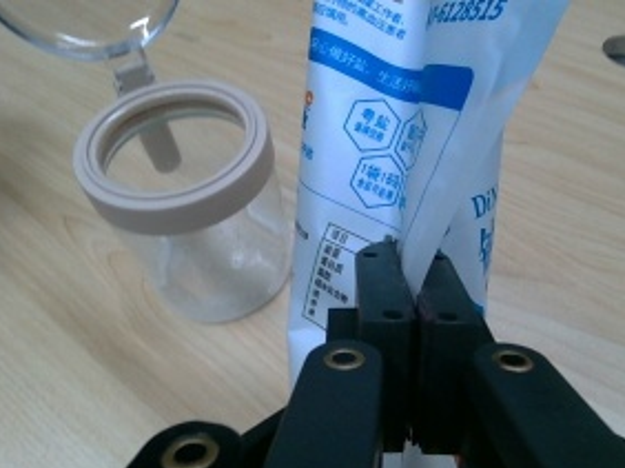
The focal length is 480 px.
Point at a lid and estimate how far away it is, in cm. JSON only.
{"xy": [173, 209], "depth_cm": 17.7}
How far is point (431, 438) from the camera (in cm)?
8.1
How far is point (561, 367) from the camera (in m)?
0.234
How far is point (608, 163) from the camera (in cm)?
31.3
